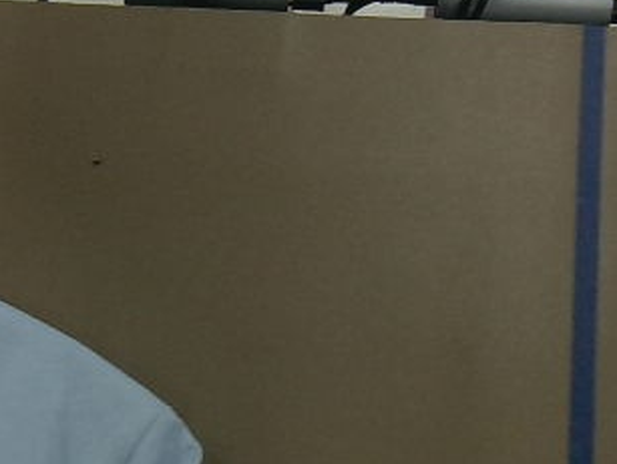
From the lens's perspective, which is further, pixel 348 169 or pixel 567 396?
pixel 348 169

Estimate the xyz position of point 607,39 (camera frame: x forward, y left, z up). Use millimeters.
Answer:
(428, -134, 86)

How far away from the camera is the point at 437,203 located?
40.5cm

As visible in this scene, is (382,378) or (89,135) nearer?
(382,378)

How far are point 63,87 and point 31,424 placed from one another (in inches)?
6.07

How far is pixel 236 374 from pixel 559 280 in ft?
0.463

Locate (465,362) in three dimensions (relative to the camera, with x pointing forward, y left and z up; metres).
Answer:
(0.381, -0.065, -0.054)

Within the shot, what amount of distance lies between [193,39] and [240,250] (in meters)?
0.105

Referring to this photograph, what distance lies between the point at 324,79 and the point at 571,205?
12.2cm

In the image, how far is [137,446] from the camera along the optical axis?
371mm

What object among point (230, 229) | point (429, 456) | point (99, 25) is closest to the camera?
point (429, 456)

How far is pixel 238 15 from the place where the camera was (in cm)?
43.8

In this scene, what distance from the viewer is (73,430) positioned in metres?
0.374

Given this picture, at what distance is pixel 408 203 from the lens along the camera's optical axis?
1.329 ft

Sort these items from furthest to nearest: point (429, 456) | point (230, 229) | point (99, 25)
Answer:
1. point (99, 25)
2. point (230, 229)
3. point (429, 456)

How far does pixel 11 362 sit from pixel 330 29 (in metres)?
0.206

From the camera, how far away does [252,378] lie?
1.251ft

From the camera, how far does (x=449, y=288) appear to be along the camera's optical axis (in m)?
0.392

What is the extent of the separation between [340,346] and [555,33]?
0.570 feet

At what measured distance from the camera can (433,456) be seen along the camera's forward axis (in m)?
0.369

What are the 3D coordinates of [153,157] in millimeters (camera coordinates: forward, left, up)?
(415, 69, 33)

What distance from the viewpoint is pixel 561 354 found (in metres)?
0.381

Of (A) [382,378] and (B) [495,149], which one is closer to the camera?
(A) [382,378]
